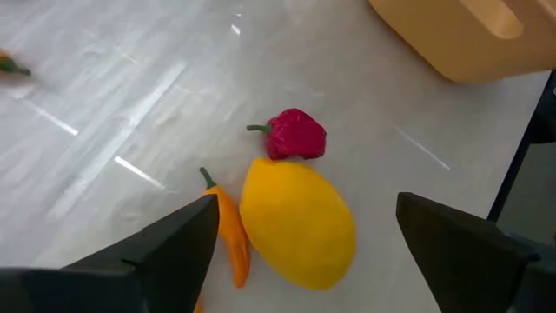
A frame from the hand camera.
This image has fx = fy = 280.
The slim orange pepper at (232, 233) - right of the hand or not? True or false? false
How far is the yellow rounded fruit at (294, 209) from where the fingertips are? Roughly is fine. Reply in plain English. Measured from the fingertips, the yellow rounded fruit at (294, 209) is 0.01 meters away.
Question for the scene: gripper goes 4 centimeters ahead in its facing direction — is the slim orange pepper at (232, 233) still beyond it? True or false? false
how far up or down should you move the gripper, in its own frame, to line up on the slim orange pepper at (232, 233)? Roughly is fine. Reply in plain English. The gripper's vertical error to the slim orange pepper at (232, 233), expressed in its own frame, is 0.03 meters down.
